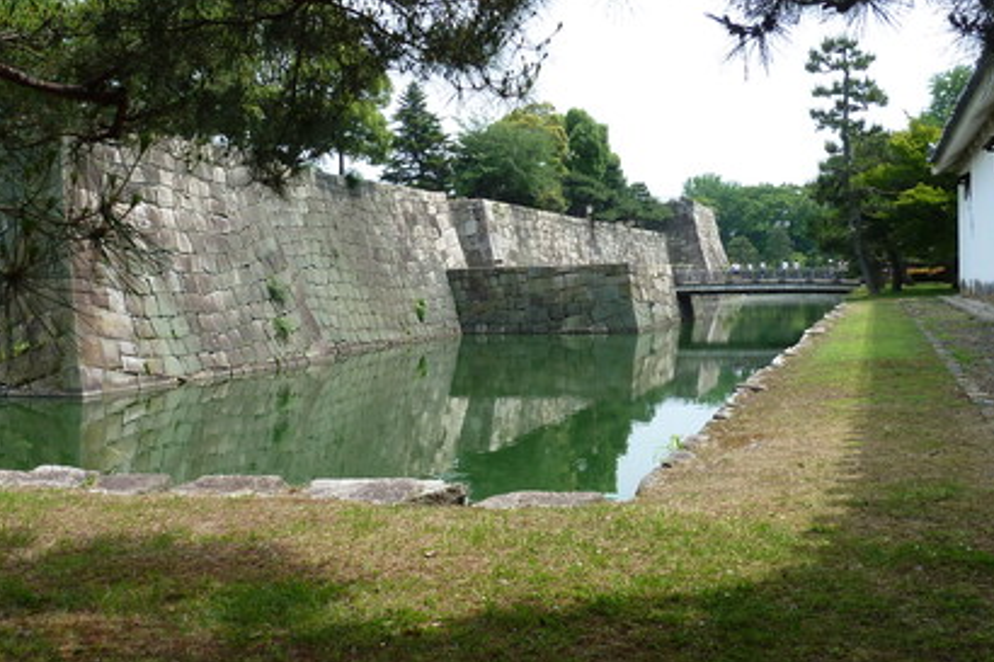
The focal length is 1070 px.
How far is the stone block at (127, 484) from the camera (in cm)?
440.2
